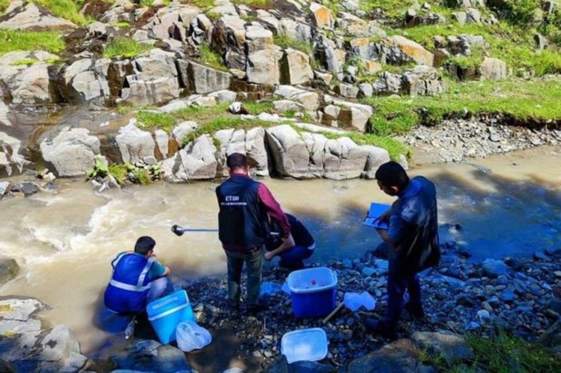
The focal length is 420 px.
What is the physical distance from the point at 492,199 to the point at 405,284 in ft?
24.8

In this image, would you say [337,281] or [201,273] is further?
[201,273]

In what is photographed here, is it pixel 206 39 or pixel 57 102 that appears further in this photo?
pixel 206 39

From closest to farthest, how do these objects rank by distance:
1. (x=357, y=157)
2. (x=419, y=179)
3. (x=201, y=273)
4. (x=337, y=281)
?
(x=419, y=179), (x=337, y=281), (x=201, y=273), (x=357, y=157)

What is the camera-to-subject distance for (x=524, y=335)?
190 inches

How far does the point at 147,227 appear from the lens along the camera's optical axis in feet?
30.9

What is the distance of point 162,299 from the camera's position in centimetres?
523

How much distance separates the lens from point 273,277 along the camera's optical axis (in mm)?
6797

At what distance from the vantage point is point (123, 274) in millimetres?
5430

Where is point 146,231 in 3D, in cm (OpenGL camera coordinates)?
(-293, -99, -920)

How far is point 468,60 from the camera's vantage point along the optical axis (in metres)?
19.4

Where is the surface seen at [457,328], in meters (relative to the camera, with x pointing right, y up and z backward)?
(2.07, -1.67, -4.94)

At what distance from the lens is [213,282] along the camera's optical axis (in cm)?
702

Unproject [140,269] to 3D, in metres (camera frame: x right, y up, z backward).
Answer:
(-1.82, -1.07, -5.47)

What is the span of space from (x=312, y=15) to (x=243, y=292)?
16644 mm

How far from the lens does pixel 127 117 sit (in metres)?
13.1

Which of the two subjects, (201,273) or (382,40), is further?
(382,40)

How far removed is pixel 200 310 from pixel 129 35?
14.8 m

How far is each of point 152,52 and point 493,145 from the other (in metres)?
12.5

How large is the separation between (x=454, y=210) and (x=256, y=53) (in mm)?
9795

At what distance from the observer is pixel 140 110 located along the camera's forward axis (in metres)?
13.5

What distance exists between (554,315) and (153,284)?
5.10m

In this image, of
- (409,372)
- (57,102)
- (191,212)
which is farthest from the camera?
(57,102)
